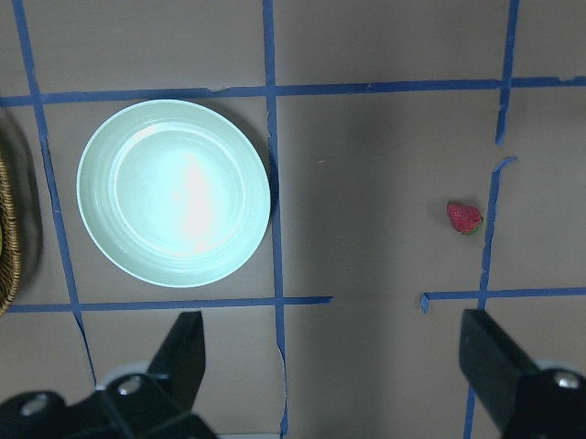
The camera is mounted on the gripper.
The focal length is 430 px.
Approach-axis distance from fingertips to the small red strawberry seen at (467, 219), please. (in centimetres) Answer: 29.8 centimetres
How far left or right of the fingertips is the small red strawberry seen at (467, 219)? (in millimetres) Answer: 158 millimetres right
